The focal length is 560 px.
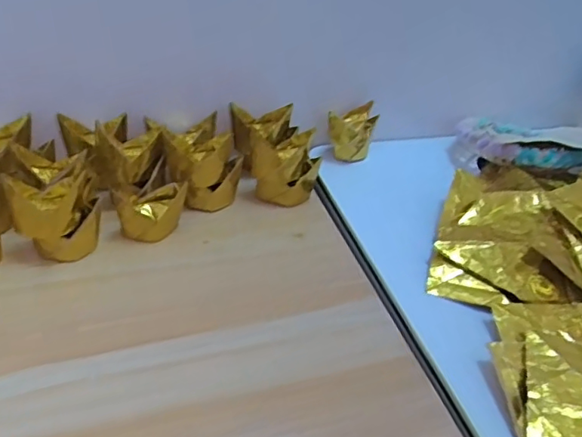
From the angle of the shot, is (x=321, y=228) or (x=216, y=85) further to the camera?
(x=216, y=85)

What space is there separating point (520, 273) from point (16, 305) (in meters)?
0.385

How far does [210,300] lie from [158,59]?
0.730m

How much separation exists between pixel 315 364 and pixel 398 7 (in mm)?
583

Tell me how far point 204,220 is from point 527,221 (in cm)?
27.5

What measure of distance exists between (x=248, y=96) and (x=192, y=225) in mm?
592

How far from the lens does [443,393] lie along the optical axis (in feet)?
1.210

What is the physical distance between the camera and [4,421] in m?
0.322

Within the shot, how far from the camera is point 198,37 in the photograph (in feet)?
3.320

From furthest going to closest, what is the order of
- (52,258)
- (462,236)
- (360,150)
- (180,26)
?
(180,26)
(360,150)
(462,236)
(52,258)

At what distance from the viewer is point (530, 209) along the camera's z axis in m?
0.495

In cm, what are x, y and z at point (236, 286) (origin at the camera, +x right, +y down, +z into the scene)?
(-4.4, 5.3, 43.5)

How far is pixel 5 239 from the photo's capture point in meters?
0.435

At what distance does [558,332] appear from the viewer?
40.0 centimetres

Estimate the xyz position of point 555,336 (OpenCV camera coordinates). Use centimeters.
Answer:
(18.2, 8.2, 39.2)

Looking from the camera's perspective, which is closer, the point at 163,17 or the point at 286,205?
the point at 286,205

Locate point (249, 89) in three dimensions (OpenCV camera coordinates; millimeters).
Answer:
(-77, -232, 1009)

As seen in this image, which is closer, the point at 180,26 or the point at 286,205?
the point at 286,205

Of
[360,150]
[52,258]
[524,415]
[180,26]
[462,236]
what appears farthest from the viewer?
[180,26]

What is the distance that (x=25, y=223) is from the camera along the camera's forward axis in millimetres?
394

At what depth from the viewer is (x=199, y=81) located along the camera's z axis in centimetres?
102.6

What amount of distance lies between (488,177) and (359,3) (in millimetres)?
406

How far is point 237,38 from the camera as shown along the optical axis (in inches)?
38.84
